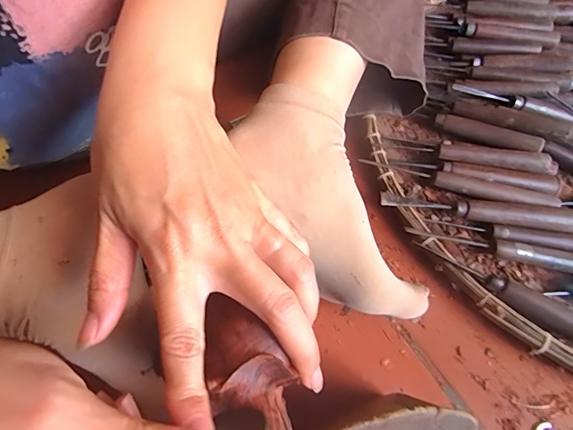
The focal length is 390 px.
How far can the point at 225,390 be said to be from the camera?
0.172 meters

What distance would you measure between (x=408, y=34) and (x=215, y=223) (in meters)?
0.351

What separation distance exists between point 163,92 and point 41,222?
0.123 metres

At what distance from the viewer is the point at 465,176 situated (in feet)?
1.333

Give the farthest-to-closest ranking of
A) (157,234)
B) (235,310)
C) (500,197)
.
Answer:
(500,197) > (235,310) > (157,234)

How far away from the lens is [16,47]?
0.199 metres

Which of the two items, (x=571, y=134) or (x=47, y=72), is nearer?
(x=47, y=72)

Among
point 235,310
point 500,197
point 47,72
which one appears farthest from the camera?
point 500,197

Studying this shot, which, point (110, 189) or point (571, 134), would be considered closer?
point (110, 189)

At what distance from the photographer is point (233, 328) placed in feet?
0.615

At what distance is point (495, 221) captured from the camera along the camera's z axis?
0.384m

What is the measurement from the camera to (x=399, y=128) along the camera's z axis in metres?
0.452

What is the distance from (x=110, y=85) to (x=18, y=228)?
118 mm

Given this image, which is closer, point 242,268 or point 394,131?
point 242,268

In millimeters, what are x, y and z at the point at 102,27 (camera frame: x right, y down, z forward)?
(-112, -114, 226)

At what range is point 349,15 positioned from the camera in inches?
13.15

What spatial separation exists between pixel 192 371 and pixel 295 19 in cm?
31.3

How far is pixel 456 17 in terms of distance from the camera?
518mm

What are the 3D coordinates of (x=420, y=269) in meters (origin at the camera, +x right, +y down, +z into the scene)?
(0.124, 0.051, 0.376)

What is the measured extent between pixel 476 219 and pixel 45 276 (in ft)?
1.203

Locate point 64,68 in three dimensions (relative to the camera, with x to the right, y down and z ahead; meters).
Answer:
(-0.134, -0.088, 0.222)

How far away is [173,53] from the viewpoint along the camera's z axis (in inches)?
7.11

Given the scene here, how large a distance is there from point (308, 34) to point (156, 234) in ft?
0.801
